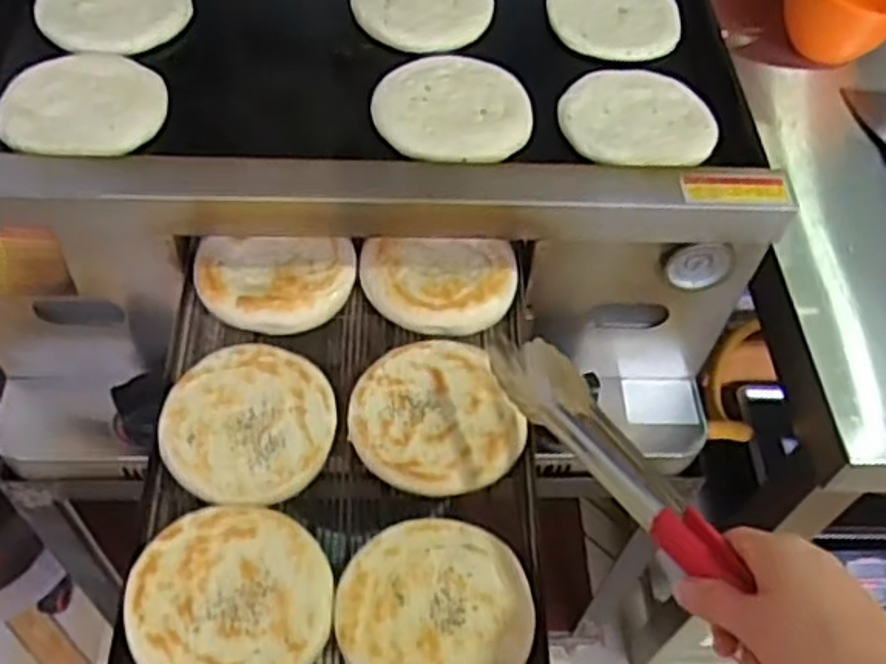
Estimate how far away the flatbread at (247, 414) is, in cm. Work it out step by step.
Opposite edges: (157, 424), (337, 424)
True size ≈ 13.1 cm
Size in the image = 337 - 157 = 180 px
Focal length ≈ 860 px
Depth = focal length × true size / size in the image = 860 × 13.1 / 180 = 62.6 cm
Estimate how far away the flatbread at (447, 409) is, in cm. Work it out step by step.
Opposite edges: (346, 418), (526, 419)
True size ≈ 13.2 cm
Size in the image = √((526 - 346)² + (419 - 418)²) = 180 px
Depth = focal length × true size / size in the image = 860 × 13.2 / 180 = 63.1 cm
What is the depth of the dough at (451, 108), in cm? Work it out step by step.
Opposite edges: (369, 108), (532, 109)
True size ≈ 13.5 cm
Size in the image = √((532 - 369)² + (109 - 108)²) = 163 px
Depth = focal length × true size / size in the image = 860 × 13.5 / 163 = 71.2 cm
